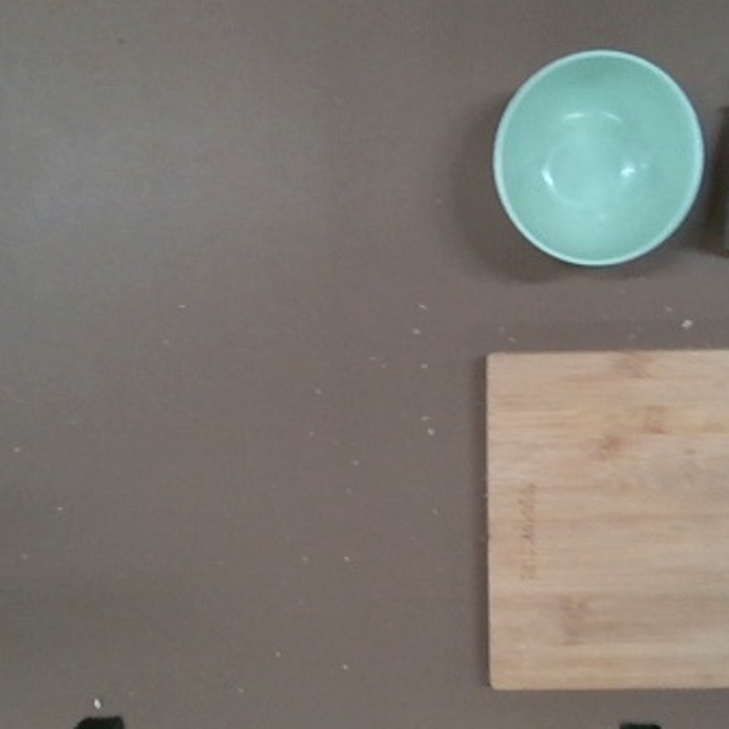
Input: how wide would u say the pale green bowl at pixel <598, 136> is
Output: 11.8 cm
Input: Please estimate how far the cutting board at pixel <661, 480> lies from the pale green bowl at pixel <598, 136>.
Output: 22.5 cm
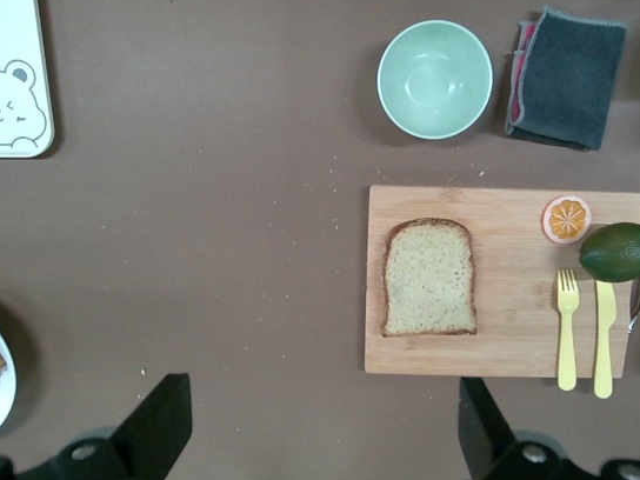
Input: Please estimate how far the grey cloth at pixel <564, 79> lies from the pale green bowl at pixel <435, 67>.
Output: 14.3 cm
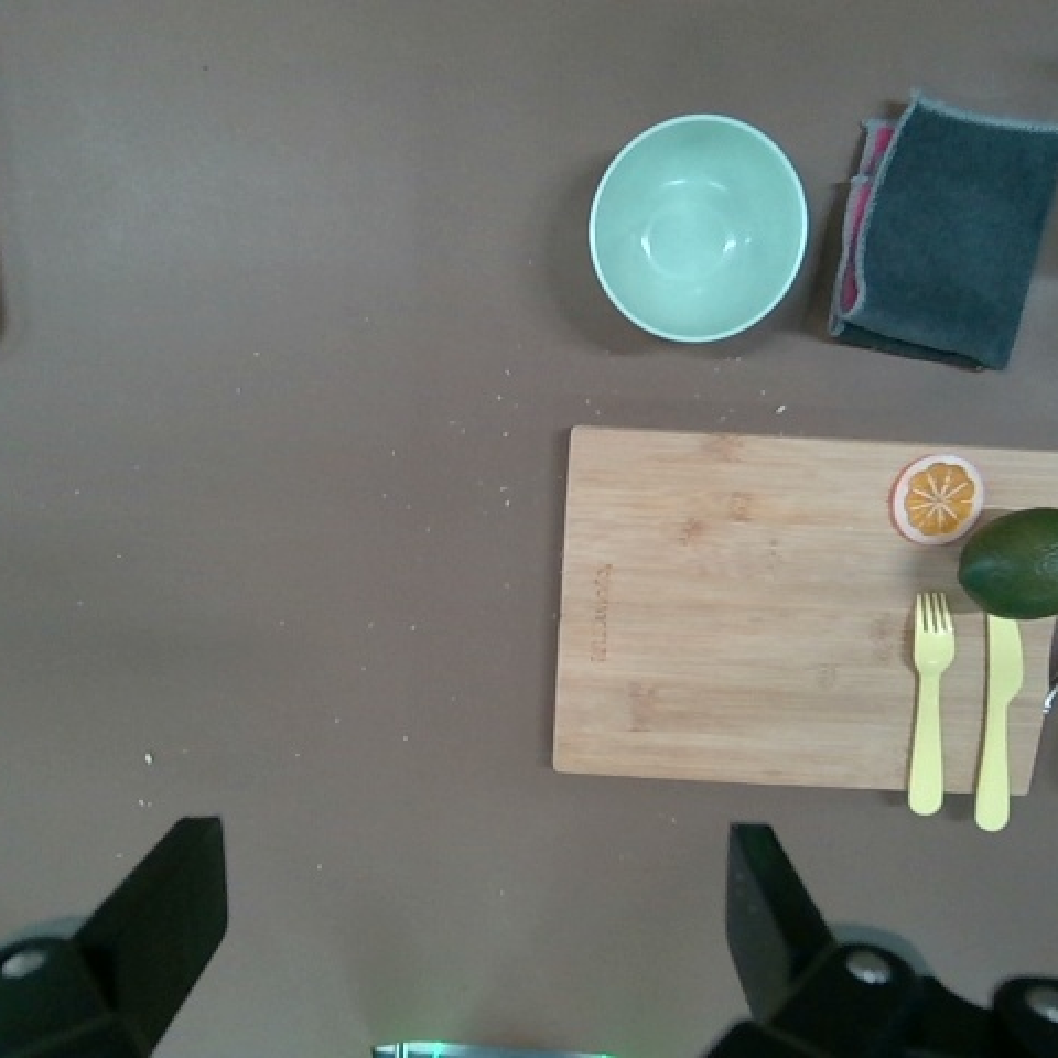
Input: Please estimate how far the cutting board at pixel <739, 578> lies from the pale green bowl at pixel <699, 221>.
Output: 22.2 cm
